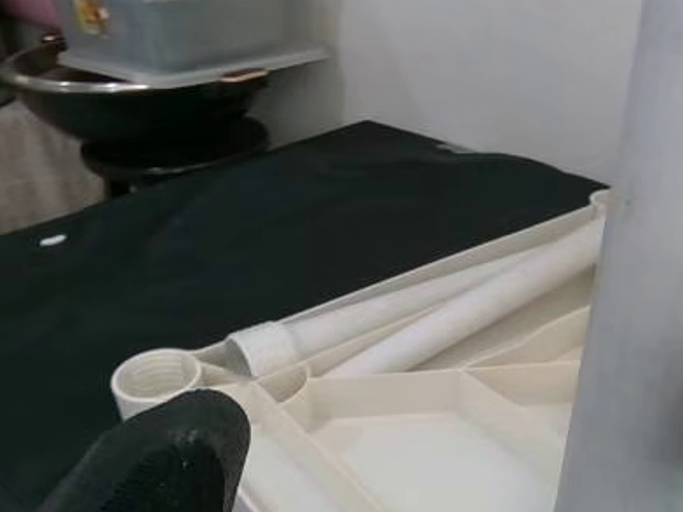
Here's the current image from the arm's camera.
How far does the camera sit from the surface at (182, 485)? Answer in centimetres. Its depth is about 8.0 cm.
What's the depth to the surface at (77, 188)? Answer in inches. Depth: 43.9 in.
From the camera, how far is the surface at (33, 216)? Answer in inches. Depth: 44.5 in.
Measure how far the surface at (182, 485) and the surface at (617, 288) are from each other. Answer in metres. ~0.064 m
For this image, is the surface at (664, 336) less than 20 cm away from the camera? yep
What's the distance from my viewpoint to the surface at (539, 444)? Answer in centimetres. The depth is 38.8 cm.
